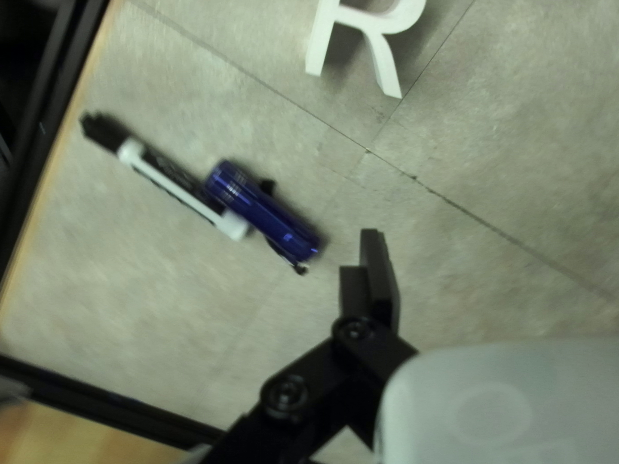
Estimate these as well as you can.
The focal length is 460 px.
Operator: what is distance between the spot at pixel [154, 313] and the blue flashlight seen at [258, 210]
Robot: 141 millimetres
Operator: Depth of the blue flashlight seen at [258, 210] from the viewer?
Robot: 305 millimetres
Operator: depth from camera for the spot at pixel [154, 313]
Robot: 375 millimetres
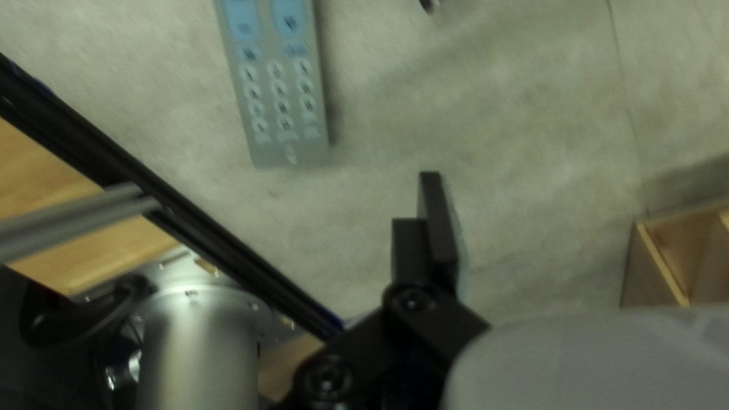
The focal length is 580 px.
Operator: what is distance between the remote seen at [265, 46] and the spot at pixel [190, 147]
Robot: 110 millimetres
Operator: Depth of the spot at pixel [190, 147] from the viewer?
Robot: 375 millimetres
Operator: depth from camera for the spot at pixel [243, 310]
Robot: 501 millimetres
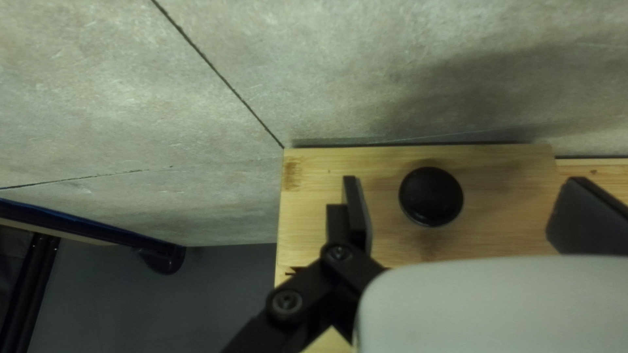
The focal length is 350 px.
Operator: what is distance between the spot at pixel [45, 126] and the black knob seen at [431, 196]
Robot: 231 millimetres
Operator: Depth of the black knob seen at [431, 196] from the viewer?
Robot: 190 millimetres
Operator: depth from camera for the spot at pixel [190, 336]
Robot: 574 millimetres
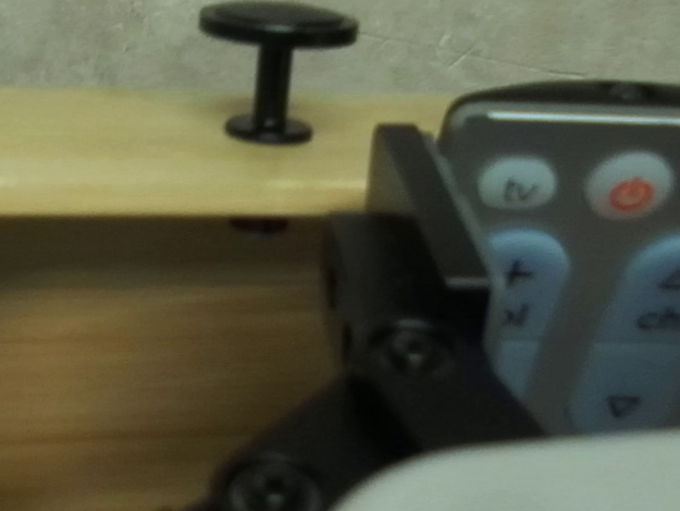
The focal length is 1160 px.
Operator: what is distance between the spot at pixel [177, 412] and the remote seen at [613, 281]
Robot: 137 millimetres
Operator: Depth of the spot at pixel [177, 412] from the viewer?
Robot: 284 millimetres
Operator: depth from camera for the spot at pixel [413, 223]
Robot: 136 millimetres
